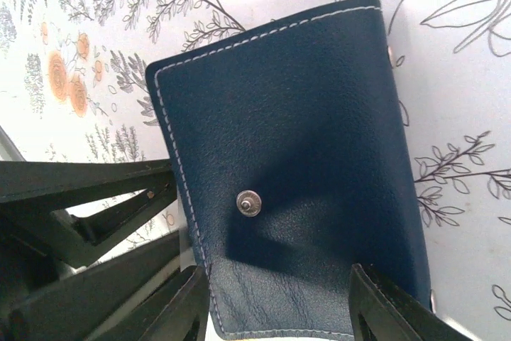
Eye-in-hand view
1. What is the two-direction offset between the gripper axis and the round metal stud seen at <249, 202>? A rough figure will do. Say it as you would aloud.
Left: one centimetre, up: two centimetres.
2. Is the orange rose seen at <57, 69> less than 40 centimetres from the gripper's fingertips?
Yes.
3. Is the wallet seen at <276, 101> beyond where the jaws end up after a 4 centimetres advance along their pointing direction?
No.
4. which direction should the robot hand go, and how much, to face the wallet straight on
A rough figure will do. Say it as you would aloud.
Left: zero centimetres, up: five centimetres.
